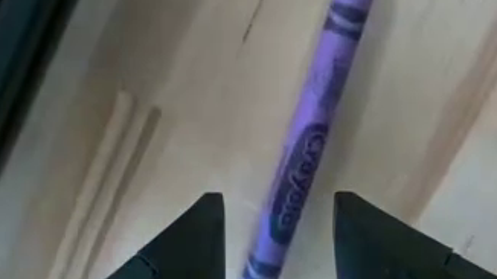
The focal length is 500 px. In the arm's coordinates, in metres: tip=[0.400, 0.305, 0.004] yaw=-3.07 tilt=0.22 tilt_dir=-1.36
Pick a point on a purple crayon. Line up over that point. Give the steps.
Purple crayon: pixel (304, 144)
Where the gripper would land: (282, 211)
Gap right in the picture ≈ 0.005 m
Gap up in the picture ≈ 0.016 m
Picture right, in the arm's axes = (cos(yaw), sin(yaw)) = (cos(-3.07), sin(-3.07)) = (-0.997, -0.072)
Picture up, in the arm's axes = (-sin(yaw), cos(yaw)) = (0.072, -0.997)
Move = gap right × picture right + gap up × picture up = 0.005 × (-0.997, -0.072) + 0.016 × (0.072, -0.997) = (-0.004, -0.016) m
Goal = tip + move = (0.400, 0.305) + (-0.004, -0.016) = (0.396, 0.289) m
Distance to move = √((-0.004)² + (-0.016)²) = 0.016 m
Lined up before the move (within 0.02 m)? 0.016 < 0.02, so yes
